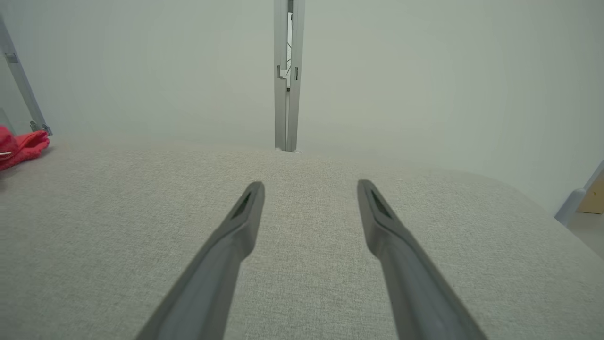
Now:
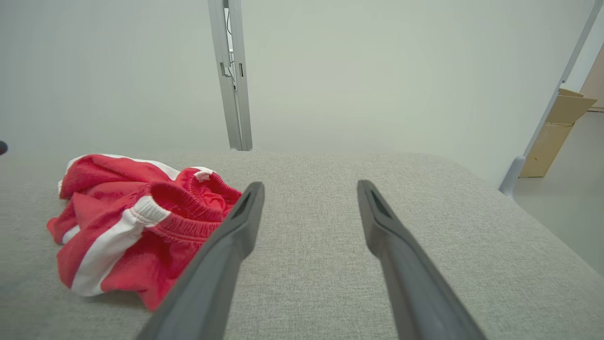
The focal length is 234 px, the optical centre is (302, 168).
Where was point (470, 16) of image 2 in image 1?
[541, 35]
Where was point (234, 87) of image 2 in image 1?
[287, 89]
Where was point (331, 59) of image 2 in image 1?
[387, 69]
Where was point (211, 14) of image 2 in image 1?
[275, 18]
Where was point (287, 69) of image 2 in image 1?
[341, 76]
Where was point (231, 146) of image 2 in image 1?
[276, 146]
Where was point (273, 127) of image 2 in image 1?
[319, 132]
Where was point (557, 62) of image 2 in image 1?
out of view
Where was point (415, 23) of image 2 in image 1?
[480, 39]
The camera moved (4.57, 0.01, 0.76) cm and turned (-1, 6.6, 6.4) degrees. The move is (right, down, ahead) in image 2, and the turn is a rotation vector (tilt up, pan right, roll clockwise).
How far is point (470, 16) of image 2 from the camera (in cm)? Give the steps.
Same point in image 1: (541, 35)
Lens distortion: too large to triangulate
Estimated depth ≈ 59.5 cm
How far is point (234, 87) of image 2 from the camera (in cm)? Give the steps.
Same point in image 1: (287, 89)
Lens distortion: small
Without the rotation = (287, 89) rotated by (1, -6.6, -6.4) degrees = (250, 87)
Disparity in x = 250 - 234 = 16 px
Pixels from centre = 250 - 302 = -52 px
Depth = (focal length × move right - pixels from centre × move ahead) / disparity = (234 × 4.57 - (-52) × 0.76) / 16 = (1069.38 - (-39.52)) / 16 = 1108.9 / 16 = 69.3 cm
